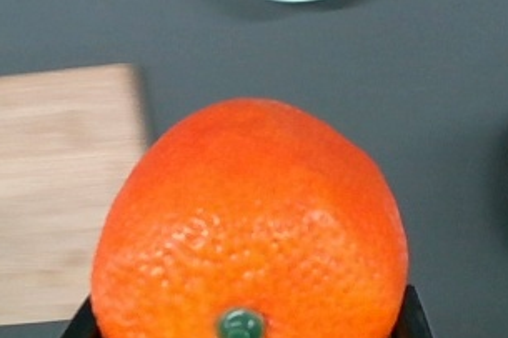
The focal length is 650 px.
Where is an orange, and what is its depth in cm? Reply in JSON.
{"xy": [249, 272], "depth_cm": 12.0}
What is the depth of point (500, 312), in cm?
61.2
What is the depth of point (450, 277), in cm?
60.6
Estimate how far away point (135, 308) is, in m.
0.12
